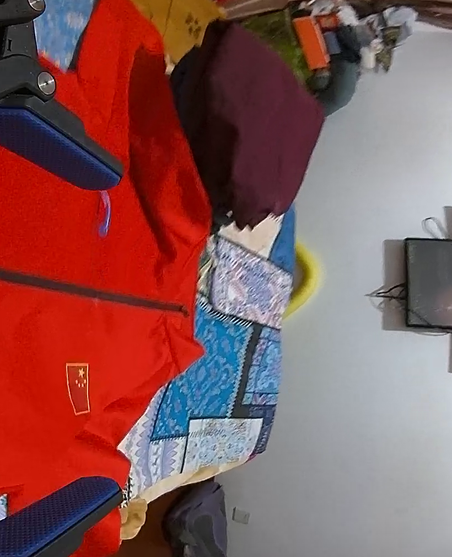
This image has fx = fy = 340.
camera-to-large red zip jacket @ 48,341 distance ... 304 mm
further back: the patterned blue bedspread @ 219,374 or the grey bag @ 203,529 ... The grey bag
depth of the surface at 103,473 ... 336 mm
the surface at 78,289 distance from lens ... 349 mm
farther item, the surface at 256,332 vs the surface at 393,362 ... The surface at 393,362
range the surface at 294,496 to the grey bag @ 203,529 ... 462 mm
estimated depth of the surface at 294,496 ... 1348 mm
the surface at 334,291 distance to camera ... 1497 mm
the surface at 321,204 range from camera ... 1605 mm
